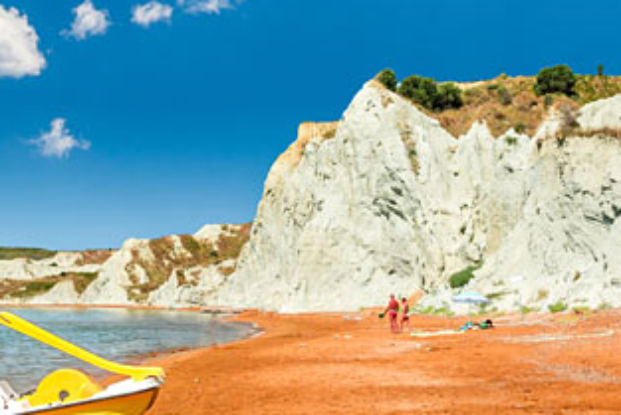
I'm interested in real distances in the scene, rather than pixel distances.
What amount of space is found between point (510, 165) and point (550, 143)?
32.0 feet

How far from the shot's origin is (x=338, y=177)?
63.7 metres

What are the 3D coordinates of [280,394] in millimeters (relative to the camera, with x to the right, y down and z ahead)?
(-697, 4209, 17916)

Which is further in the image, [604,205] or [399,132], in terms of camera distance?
[399,132]

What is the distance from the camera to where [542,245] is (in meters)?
45.3

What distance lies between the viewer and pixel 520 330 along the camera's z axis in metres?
31.5

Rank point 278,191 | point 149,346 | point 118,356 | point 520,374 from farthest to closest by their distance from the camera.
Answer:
1. point 278,191
2. point 149,346
3. point 118,356
4. point 520,374

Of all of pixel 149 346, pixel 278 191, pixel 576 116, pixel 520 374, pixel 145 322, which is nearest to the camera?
pixel 520 374

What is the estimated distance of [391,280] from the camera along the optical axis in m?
60.2

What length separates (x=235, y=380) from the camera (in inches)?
837

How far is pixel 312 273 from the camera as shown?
63176 mm

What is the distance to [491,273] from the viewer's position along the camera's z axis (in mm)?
48979

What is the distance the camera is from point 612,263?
40.5 metres

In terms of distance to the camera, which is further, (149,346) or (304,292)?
(304,292)

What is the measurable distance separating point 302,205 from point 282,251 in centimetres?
599

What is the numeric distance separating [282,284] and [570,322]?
39.7 m

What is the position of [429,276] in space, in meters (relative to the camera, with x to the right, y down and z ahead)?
(8.91, 5.16, 59.46)

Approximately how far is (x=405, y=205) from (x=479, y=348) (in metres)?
35.7

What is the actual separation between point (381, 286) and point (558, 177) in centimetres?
1902

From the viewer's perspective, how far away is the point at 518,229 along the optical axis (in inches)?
1896

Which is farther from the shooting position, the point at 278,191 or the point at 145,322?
the point at 278,191

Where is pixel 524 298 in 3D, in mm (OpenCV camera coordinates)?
(11575, 4891, 43067)

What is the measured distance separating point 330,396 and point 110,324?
45400 millimetres
